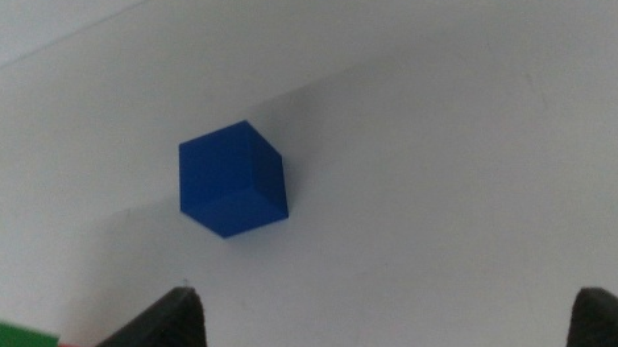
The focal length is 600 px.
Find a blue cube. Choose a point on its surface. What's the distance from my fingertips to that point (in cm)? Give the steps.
Where the fingertips would meet: at (386, 333), depth ≈ 11.9 cm
Blue cube: at (233, 180), depth ≈ 36.9 cm
Ahead = object depth - fingertip depth = 36.9 - 11.9 = 25.0 cm
Right of the fingertips ≈ -8.1 cm
Down from the fingertips ≈ -2.8 cm
Distance = √(ahead² + right² + down²) = √(25.0² + (-8.1)² + (-2.8)²) = 26.4 cm
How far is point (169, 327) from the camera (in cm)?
9.9
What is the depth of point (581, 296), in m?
0.112
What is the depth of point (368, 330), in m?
0.353
